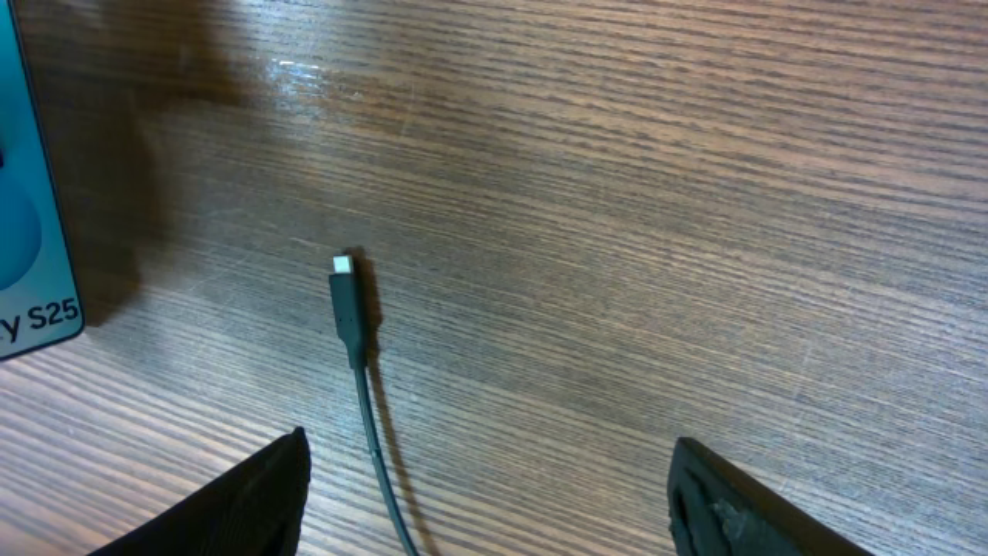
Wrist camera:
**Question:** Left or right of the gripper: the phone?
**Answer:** left

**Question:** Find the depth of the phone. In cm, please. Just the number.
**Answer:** 19.5

